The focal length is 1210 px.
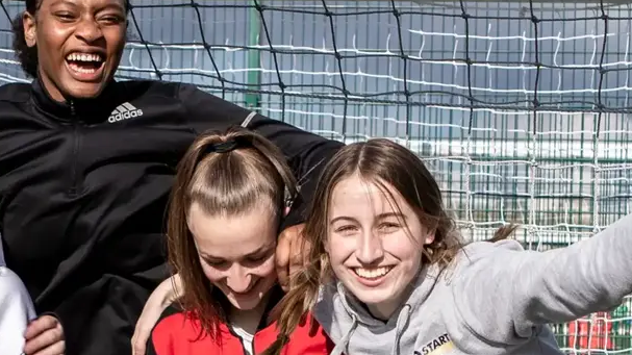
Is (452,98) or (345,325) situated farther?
(452,98)

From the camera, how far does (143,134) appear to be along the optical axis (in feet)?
8.61

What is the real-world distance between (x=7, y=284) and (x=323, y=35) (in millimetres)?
3014

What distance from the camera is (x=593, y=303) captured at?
6.56ft

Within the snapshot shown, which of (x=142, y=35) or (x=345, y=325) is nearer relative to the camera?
(x=345, y=325)

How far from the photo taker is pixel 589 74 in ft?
18.6

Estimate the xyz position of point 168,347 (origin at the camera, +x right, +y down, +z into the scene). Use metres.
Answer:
(-0.29, 0.34, 2.38)

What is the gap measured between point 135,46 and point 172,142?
1589 millimetres

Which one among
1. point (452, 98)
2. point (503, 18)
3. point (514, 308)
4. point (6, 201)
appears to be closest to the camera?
point (514, 308)

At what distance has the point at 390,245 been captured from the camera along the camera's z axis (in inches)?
89.7

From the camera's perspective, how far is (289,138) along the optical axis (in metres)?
2.66

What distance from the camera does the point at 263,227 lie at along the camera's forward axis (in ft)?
7.61

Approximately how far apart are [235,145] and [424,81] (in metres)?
2.24

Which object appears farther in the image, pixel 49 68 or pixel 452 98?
pixel 452 98

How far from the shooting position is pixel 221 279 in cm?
235

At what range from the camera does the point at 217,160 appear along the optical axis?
7.83 ft

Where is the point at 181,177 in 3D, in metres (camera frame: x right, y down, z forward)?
(-0.27, 0.00, 2.43)

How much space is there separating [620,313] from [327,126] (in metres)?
1.64

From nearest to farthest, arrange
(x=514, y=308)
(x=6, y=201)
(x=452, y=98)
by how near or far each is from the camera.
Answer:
(x=514, y=308) → (x=6, y=201) → (x=452, y=98)

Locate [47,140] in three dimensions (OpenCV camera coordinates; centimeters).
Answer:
(-58, -8, 259)

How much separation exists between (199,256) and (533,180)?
10.4 feet

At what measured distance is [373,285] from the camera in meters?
2.28

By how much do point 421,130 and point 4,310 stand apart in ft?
11.8
